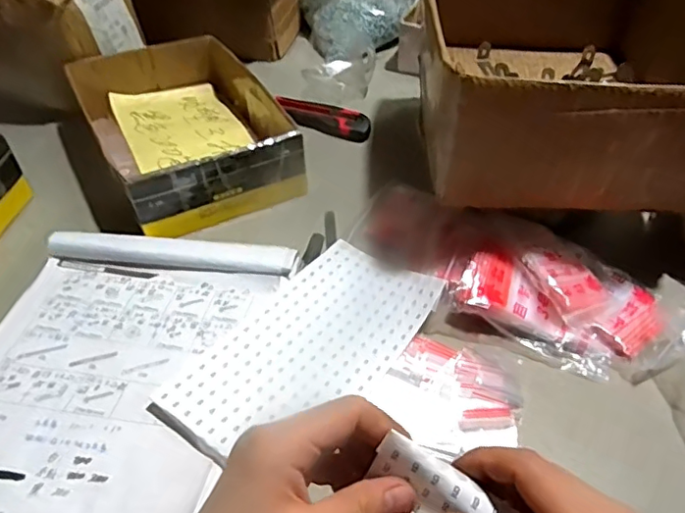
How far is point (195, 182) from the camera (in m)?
0.587
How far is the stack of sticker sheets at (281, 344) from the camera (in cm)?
45.4
